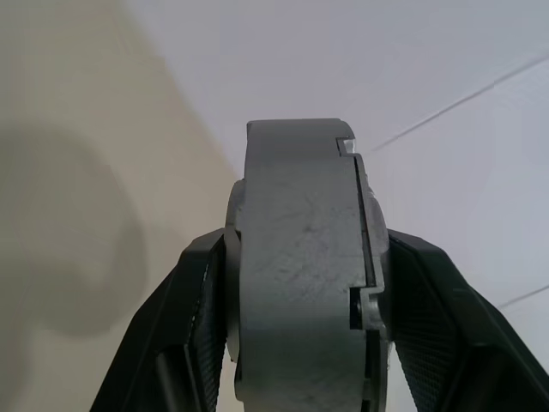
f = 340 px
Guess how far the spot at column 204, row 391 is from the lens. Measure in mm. 67
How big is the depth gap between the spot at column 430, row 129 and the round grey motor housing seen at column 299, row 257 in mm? 452
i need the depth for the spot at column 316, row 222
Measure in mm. 79
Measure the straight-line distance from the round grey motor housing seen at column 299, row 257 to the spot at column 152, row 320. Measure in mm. 33
